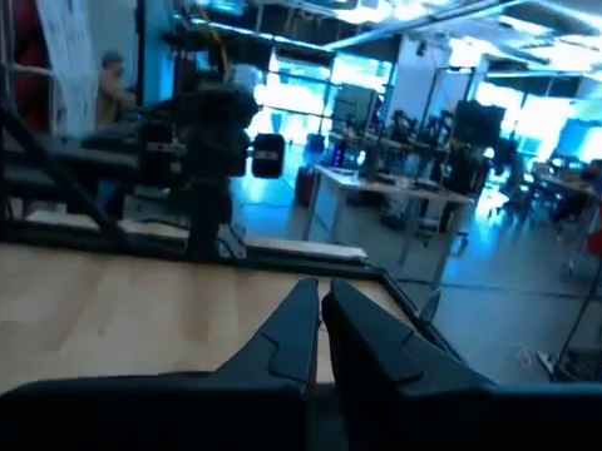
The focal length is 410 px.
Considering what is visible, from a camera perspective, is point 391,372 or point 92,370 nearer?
point 391,372

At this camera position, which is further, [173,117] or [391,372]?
[173,117]

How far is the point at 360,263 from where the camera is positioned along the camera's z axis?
34.99 inches

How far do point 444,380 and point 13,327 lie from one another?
0.568 m

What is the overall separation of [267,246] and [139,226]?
27.1 centimetres

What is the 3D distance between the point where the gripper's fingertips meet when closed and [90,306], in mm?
541

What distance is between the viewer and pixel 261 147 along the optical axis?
0.568 metres

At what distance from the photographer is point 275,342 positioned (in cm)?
7.0

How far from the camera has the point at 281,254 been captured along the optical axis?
847 millimetres

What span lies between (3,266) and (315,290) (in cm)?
67.8

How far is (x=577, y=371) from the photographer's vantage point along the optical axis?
2555 millimetres

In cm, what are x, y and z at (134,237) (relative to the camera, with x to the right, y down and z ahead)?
(-31.3, 2.2, 75.2)

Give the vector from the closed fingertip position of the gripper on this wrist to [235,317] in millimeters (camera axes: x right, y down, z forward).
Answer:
(-105, 119, 496)

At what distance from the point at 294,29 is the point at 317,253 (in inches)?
190.72

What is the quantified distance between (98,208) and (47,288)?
0.173 meters

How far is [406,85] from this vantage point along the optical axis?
507.5 centimetres

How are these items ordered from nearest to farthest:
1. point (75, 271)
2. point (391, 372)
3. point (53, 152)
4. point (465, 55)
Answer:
point (391, 372) → point (75, 271) → point (53, 152) → point (465, 55)

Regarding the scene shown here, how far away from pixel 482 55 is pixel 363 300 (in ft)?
19.344

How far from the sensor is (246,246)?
0.834 metres

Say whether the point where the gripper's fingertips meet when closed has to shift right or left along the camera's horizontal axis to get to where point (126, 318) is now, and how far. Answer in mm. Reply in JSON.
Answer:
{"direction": "left", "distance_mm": 244}

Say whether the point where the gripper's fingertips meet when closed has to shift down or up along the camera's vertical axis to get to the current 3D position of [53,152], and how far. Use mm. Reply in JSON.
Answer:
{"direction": "up", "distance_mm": 201}

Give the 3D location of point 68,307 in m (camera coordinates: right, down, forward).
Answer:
(-0.317, 0.112, 0.537)

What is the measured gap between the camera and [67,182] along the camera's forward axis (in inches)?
25.73

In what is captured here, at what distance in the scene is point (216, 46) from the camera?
583 mm

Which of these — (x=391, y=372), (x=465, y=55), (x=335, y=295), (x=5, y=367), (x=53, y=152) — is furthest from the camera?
(x=465, y=55)

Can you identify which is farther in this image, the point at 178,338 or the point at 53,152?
the point at 53,152

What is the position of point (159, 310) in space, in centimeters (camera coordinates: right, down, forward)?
(-20.5, 12.3, 58.0)
